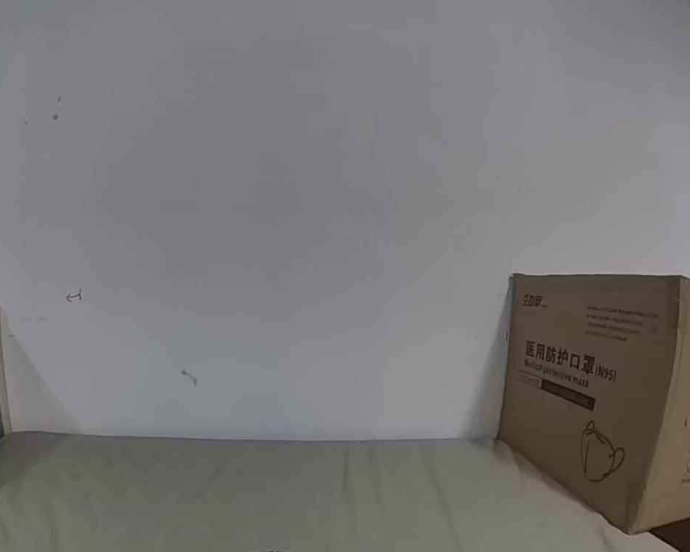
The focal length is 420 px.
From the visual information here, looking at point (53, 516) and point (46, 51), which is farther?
point (46, 51)

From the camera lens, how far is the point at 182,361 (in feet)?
3.403

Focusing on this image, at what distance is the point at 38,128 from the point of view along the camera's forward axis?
97.9 centimetres

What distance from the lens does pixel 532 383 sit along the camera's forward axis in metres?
1.058

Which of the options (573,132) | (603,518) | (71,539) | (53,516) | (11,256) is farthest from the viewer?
(573,132)

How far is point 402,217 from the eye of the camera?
116.1cm

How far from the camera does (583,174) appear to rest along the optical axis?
1275 millimetres

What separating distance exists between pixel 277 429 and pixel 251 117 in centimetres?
86.4

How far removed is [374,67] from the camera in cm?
116.1

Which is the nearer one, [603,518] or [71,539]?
[71,539]

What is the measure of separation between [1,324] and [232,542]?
96.5cm

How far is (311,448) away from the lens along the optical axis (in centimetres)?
99.3

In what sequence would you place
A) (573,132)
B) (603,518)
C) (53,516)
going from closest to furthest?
(53,516), (603,518), (573,132)

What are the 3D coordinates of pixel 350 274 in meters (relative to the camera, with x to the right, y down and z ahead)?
(0.014, -0.005, 1.130)

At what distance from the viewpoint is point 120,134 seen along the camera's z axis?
1.028 meters

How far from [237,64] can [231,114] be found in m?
0.165

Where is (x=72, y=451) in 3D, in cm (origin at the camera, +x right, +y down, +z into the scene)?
(-67.0, 40.8, 80.6)

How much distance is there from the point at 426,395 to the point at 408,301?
27.6 centimetres

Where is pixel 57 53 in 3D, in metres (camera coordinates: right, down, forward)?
(-0.826, -0.758, 0.995)

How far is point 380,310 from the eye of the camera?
114.4 centimetres

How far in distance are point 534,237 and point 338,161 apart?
633mm

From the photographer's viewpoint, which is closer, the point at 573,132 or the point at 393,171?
the point at 393,171

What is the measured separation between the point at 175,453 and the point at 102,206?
696 mm
